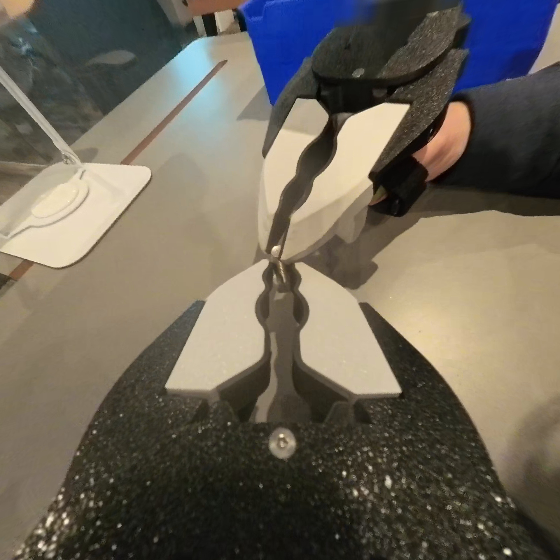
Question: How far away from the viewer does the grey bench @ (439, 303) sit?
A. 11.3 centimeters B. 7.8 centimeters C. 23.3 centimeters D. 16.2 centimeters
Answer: D. 16.2 centimeters

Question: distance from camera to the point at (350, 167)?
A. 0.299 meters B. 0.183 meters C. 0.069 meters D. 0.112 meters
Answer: D. 0.112 meters

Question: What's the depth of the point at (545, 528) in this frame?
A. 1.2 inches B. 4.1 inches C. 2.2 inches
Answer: B. 4.1 inches

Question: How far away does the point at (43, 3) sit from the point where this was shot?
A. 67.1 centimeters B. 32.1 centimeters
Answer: A. 67.1 centimeters

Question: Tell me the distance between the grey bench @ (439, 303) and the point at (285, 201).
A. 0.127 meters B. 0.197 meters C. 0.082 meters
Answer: A. 0.127 meters

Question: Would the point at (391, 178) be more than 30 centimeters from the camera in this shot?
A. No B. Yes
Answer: A. No

